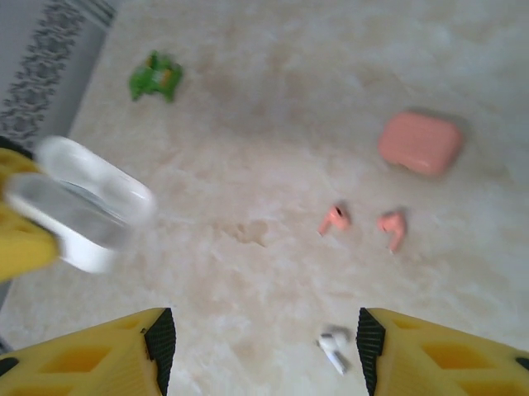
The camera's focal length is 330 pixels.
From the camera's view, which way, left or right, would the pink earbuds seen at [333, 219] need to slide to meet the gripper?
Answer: left
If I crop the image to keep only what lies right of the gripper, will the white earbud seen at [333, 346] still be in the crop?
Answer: yes
